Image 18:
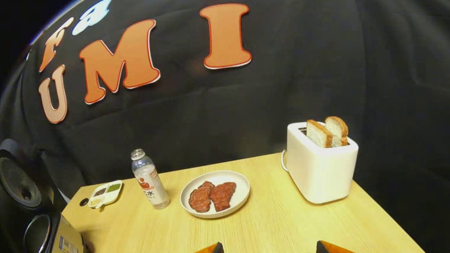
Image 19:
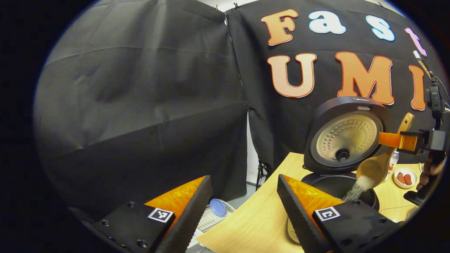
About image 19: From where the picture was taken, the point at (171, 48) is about 570 millimeters away.
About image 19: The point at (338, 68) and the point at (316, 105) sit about 298 millimeters from each other.
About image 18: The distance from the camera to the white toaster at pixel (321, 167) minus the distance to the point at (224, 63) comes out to -291 millimeters.
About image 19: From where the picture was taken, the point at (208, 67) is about 780 millimeters away.
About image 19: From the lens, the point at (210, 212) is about 1142 millimeters away.
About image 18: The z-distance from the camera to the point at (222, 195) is 476 millimeters.
